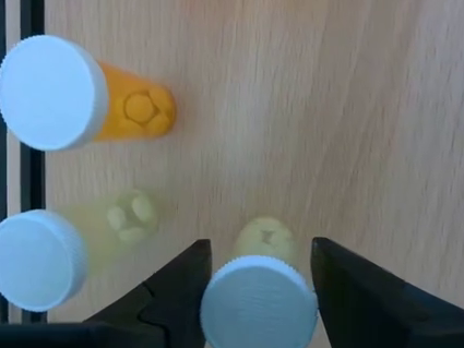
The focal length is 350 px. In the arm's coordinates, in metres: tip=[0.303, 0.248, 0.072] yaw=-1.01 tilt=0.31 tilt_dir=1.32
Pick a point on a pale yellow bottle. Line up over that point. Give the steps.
Pale yellow bottle: at (260, 304)
Going straight down, the gripper lands at: (261, 254)
Offset right in the picture ≈ 0.004 m
Offset up in the picture ≈ 0.000 m
Picture right, in the arm's axes = (cos(yaw), sin(yaw)) = (cos(-1.01), sin(-1.01)) = (0.532, -0.847)
Picture up, in the arm's axes = (-sin(yaw), cos(yaw)) = (0.847, 0.532)
Move = offset right × picture right + offset up × picture up = 0.004 × (0.532, -0.847) + 0.000 × (0.847, 0.532) = (0.002, -0.003) m
New position = tip + move = (0.303, 0.248) + (0.002, -0.003) = (0.305, 0.245) m
Distance to move = √(0.002² + (-0.003)²) = 0.004 m
Lined up already (within 0.02 m)? 0.004 < 0.02, so yes
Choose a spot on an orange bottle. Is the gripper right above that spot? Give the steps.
Orange bottle: at (55, 94)
Going straight down, the gripper lands at: (261, 254)
Offset right in the picture ≈ -0.041 m
Offset up in the picture ≈ 0.045 m
Picture right, in the arm's axes = (cos(yaw), sin(yaw)) = (cos(-1.01), sin(-1.01)) = (0.532, -0.847)
Picture up, in the arm's axes = (-sin(yaw), cos(yaw)) = (0.847, 0.532)
Move = offset right × picture right + offset up × picture up = -0.041 × (0.532, -0.847) + 0.045 × (0.847, 0.532) = (0.016, 0.059) m
New position = tip + move = (0.303, 0.248) + (0.016, 0.059) = (0.319, 0.307) m
Distance to move = √(0.016² + 0.059²) = 0.061 m
Lined up (within 0.02 m)? 0.061 ≥ 0.02, so no
